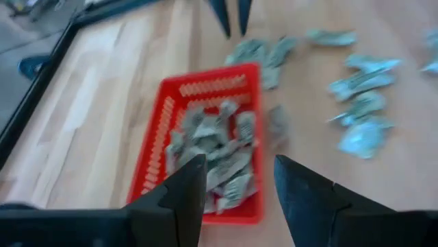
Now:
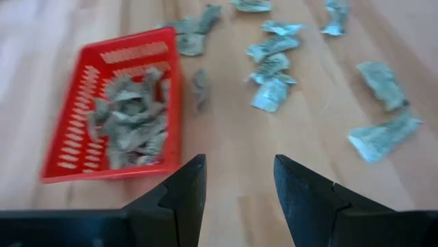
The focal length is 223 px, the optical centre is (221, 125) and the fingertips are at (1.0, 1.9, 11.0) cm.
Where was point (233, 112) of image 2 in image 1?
[318, 155]
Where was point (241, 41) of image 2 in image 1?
[320, 76]
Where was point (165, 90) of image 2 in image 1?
[241, 125]
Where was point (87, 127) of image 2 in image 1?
[164, 161]
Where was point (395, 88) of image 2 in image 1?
out of view
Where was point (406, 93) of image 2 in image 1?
out of view
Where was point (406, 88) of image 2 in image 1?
out of view
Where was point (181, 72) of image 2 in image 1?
[261, 108]
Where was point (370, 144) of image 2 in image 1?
out of view
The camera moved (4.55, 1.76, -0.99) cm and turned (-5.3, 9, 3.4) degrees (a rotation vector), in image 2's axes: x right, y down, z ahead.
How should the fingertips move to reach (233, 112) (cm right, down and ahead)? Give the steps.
Same point in image 1: (318, 155)
Lens distortion: small
Corrected for the turn = (318, 155) rotated by (5.3, -9, -3.4) degrees = (279, 129)
Parallax in x = 279 - 233 = 46 px
Pixels from centre = 279 - 221 = 58 px
Depth = (focal length * move right - pixels from centre * move ahead) / parallax = (223 * 4.55 - 58 * (-0.99)) / 46 = (1014.65 - (-57.42)) / 46 = 1072.07 / 46 = 23.3 cm
Right of the camera = (x - centre x) * depth / focal length = (233 - 221) * 23.3 / 223 = 1.3 cm
Down from the camera = (y - centre y) * depth / focal length = (112 - 125) * 23.3 / 223 = -1.4 cm
Offset = (right, down, depth) - fingertips = (1.3, -1.4, 23.3) - (1.0, 1.9, 11.0) = (0.3, -3.3, 12.3) cm
If I closed now, would that point be between the fingertips? no
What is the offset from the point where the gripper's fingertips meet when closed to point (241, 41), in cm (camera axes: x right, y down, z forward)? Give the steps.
Same point in image 1: (320, 76)
Lens distortion: small
Corrected for the turn = (320, 76) rotated by (5.3, -9, -3.4) degrees = (279, 52)
Parallax in x = 279 - 241 = 38 px
Pixels from centre = 279 - 221 = 58 px
Depth = (focal length * move right - pixels from centre * move ahead) / parallax = (223 * 4.55 - 58 * (-0.99)) / 38 = (1014.65 - (-57.42)) / 38 = 1072.07 / 38 = 28.2 cm
Right of the camera = (x - centre x) * depth / focal length = (241 - 221) * 28.2 / 223 = 2.5 cm
Down from the camera = (y - centre y) * depth / focal length = (41 - 125) * 28.2 / 223 = -10.6 cm
Offset = (right, down, depth) - fingertips = (2.5, -10.6, 28.2) - (1.0, 1.9, 11.0) = (1.5, -12.5, 17.2) cm
If I closed now, would that point be between the fingertips? no
